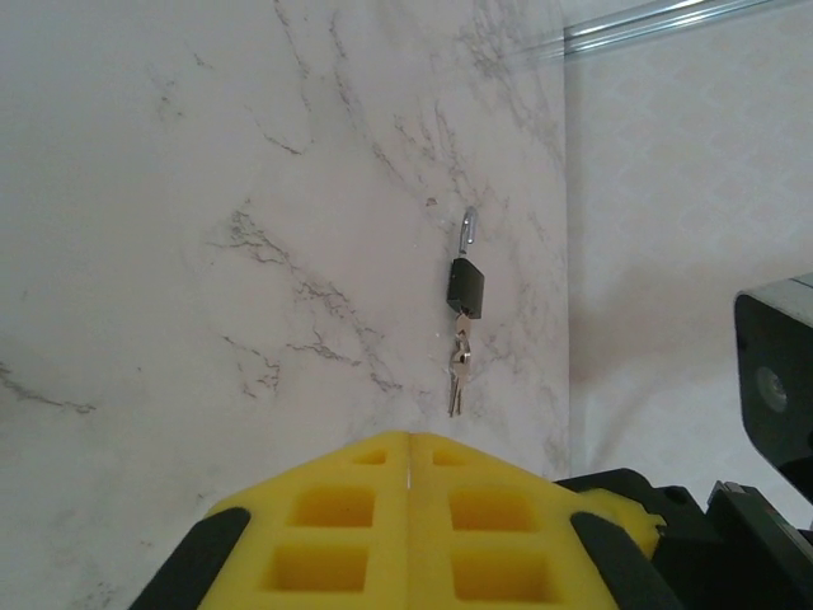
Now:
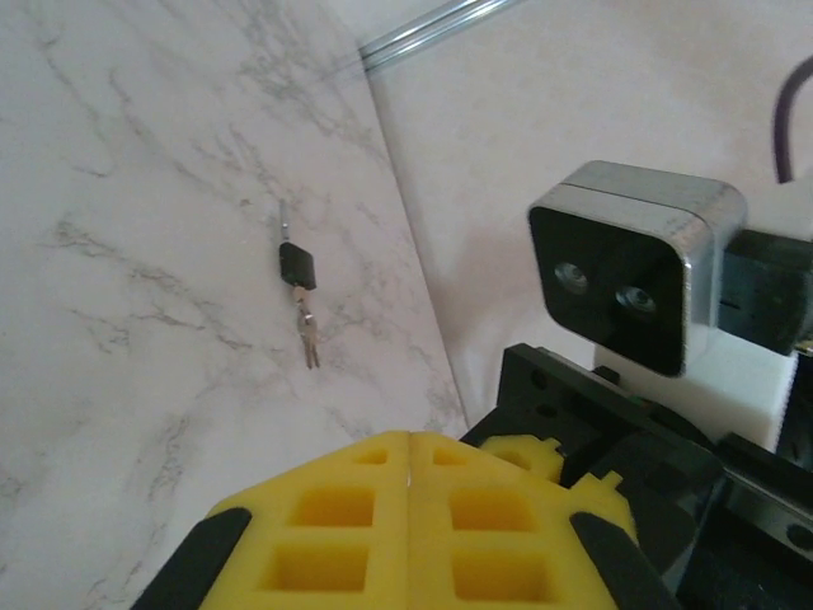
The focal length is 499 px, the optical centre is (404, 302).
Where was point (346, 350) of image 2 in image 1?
[486, 391]
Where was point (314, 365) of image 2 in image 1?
[456, 411]
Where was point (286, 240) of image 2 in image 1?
[462, 255]
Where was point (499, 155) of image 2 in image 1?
[697, 187]
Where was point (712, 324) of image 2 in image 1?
out of view
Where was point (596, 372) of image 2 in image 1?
moved
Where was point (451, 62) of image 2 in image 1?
[669, 65]
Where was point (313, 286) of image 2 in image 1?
[477, 316]
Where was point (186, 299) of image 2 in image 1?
[349, 324]
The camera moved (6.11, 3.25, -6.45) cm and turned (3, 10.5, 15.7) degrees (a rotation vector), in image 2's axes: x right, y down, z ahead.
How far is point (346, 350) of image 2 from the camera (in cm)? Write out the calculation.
Match in image 1: (486, 391)
Lens distortion: small
With the camera's turn undone = (486, 391) rotated by (-3, -10.5, -15.7) degrees = (420, 403)
Shift in x = 420 − 346 = 74 px
Pixels from centre = 420 − 404 = 16 px
Depth = (focal length × move right − pixels from centre × move ahead) ÷ shift = (499 × 6.11 − 16 × (-6.45)) ÷ 74 = (3048.89 − (-103.2)) ÷ 74 = 3152.09 ÷ 74 = 42.6 cm
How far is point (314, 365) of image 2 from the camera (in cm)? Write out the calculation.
Match in image 1: (456, 411)
Lens distortion: small
With the camera's turn undone = (456, 411) rotated by (-3, -10.5, -15.7) degrees = (397, 432)
Shift in x = 397 − 314 = 83 px
Pixels from centre = 397 − 404 = -7 px
Depth = (focal length × move right − pixels from centre × move ahead) ÷ shift = (499 × 6.11 − (-7) × (-6.45)) ÷ 83 = (3048.89 − 45.15) ÷ 83 = 3003.74 ÷ 83 = 36.2 cm
